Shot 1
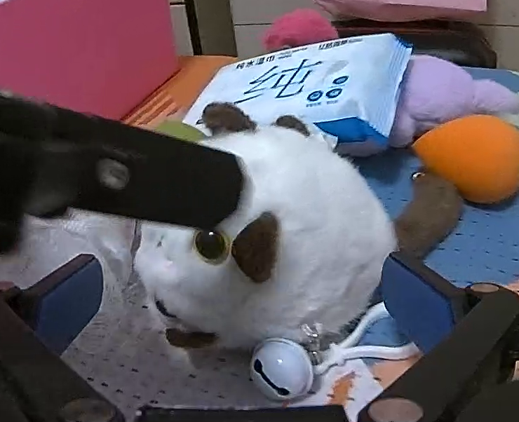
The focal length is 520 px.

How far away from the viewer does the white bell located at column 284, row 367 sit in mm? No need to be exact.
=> About 154mm.
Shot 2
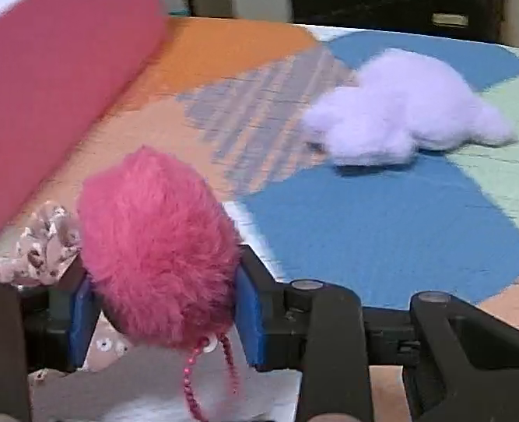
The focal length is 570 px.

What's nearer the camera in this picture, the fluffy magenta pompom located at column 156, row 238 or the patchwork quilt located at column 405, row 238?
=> The fluffy magenta pompom.
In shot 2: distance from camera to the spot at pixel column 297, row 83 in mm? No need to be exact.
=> About 389mm.
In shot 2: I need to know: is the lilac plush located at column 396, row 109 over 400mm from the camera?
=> No.
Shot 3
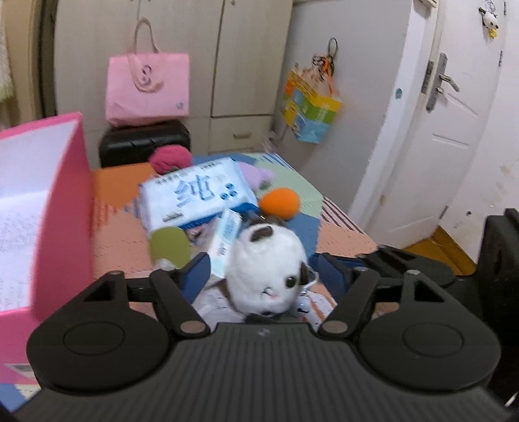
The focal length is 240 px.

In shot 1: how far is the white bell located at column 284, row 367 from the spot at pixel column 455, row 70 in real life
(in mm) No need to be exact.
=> About 200mm.
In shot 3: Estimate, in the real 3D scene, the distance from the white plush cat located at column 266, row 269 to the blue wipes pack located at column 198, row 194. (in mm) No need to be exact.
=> About 128mm.
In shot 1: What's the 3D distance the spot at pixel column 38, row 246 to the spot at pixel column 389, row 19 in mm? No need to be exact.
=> About 815mm.
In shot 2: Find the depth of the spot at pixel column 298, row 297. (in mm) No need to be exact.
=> About 107mm.
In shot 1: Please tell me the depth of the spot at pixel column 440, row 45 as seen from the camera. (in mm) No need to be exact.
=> About 813mm.
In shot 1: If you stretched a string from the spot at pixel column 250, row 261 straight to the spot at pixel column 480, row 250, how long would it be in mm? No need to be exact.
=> About 113mm.
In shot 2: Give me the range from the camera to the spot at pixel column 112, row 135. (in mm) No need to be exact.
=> About 369mm.
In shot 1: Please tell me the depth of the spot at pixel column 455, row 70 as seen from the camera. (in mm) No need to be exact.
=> About 272mm.
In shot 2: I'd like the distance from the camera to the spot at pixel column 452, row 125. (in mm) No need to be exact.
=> About 303mm.
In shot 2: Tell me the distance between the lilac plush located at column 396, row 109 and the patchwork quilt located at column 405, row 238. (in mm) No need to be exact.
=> About 70mm.
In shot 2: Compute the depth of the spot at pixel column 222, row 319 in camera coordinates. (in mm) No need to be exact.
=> About 127mm.
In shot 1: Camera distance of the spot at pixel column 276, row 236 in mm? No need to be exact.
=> About 145mm.
